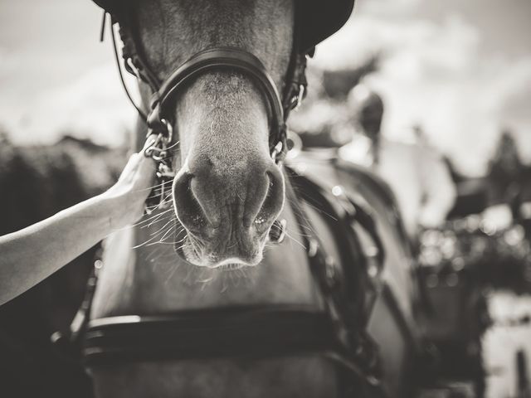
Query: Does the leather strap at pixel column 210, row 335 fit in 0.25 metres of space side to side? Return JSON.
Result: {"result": true}
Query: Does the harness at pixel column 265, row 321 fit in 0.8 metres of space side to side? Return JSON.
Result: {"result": true}
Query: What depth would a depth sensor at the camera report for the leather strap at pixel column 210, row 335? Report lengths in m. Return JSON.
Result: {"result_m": 1.37}
